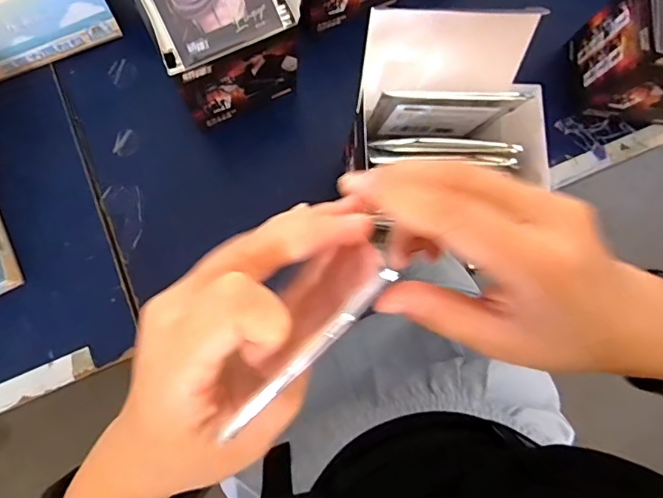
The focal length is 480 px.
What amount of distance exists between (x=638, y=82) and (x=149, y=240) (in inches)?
15.28

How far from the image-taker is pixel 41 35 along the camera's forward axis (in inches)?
13.76

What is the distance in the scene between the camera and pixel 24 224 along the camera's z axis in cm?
37.3

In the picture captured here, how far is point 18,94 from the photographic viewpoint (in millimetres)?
394

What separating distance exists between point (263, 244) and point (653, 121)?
0.401 metres

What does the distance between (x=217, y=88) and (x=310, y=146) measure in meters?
0.111

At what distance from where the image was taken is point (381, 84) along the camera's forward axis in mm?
275

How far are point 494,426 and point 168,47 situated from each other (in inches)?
15.54

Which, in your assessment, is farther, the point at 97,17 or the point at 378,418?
the point at 378,418

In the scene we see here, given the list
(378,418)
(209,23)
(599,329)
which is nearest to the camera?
(599,329)

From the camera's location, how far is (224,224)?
40.8 centimetres

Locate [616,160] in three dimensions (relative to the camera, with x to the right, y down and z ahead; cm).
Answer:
(23.9, -7.8, 42.1)

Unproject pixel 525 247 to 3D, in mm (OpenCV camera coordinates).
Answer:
(65, -2, 172)

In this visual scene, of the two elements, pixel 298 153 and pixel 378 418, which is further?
pixel 378 418

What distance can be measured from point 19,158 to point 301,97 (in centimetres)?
24.7

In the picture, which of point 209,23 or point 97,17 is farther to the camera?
point 97,17

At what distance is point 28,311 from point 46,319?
1.6 cm

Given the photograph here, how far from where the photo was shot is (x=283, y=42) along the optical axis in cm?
32.0

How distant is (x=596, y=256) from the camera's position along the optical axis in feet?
0.579

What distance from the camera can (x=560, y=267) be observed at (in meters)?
0.172

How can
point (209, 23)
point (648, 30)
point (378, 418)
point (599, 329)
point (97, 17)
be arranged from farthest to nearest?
1. point (378, 418)
2. point (97, 17)
3. point (648, 30)
4. point (209, 23)
5. point (599, 329)

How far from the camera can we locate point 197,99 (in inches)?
13.35

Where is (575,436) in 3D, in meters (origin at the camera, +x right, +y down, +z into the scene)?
(0.264, 0.200, 0.580)
